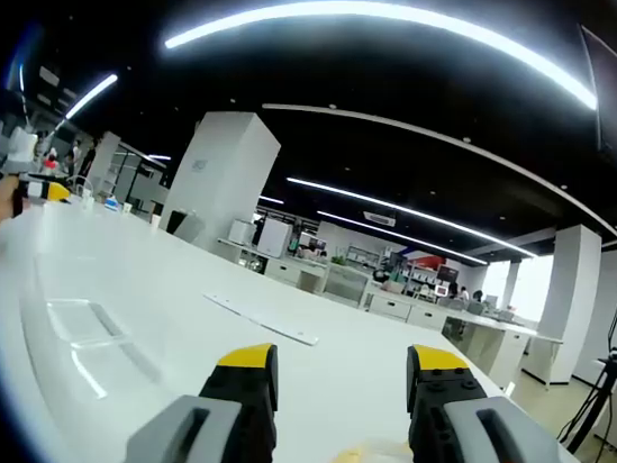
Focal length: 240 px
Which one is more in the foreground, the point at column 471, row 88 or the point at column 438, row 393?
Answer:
point at column 438, row 393
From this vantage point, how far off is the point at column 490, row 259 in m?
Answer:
4.09
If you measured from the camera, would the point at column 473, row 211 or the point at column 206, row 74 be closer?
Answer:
point at column 206, row 74
